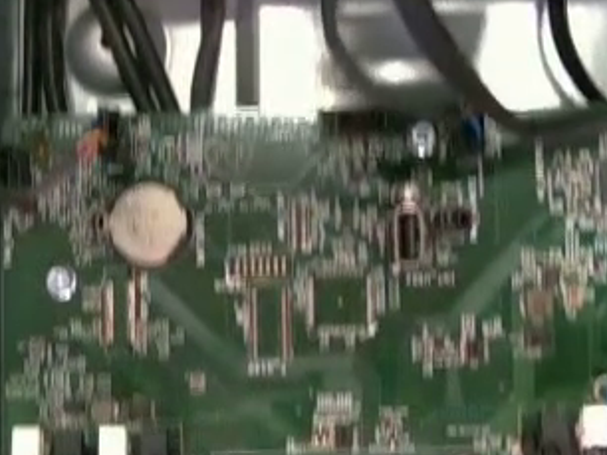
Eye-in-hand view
Looking at this photo, what's the depth of the green board?
a. 0.04m
b. 0.45m
c. 0.09m
d. 0.20m
d
Would the round silver battery go between two walls 0.009m apart?
a. Yes
b. No
b
